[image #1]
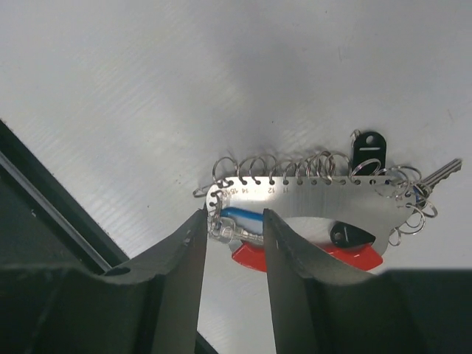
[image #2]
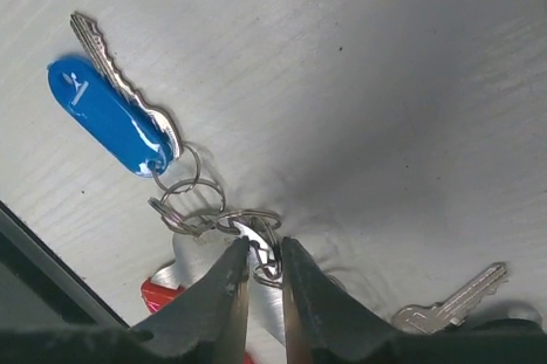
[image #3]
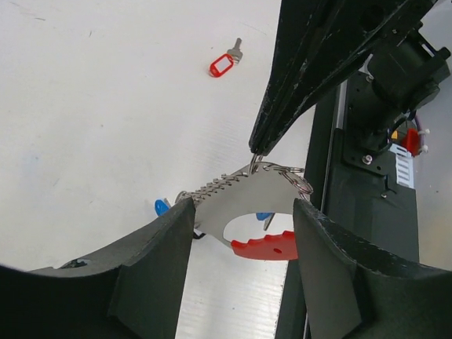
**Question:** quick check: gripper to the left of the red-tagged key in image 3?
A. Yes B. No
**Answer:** B

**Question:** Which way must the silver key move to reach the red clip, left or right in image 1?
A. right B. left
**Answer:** B

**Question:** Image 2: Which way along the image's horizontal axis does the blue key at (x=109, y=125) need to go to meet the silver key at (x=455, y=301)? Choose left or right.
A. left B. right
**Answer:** B

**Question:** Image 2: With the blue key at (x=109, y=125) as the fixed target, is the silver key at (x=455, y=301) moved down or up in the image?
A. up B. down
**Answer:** A

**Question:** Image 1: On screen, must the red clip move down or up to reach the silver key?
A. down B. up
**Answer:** B

